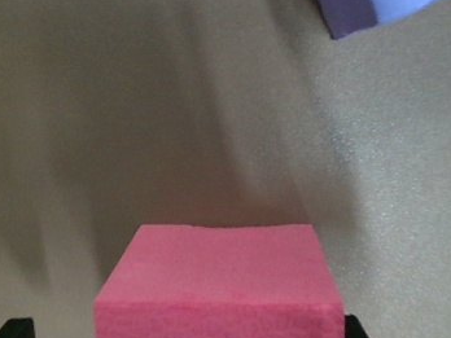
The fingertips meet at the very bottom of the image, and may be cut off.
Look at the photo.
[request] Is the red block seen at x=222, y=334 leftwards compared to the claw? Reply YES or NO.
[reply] NO.
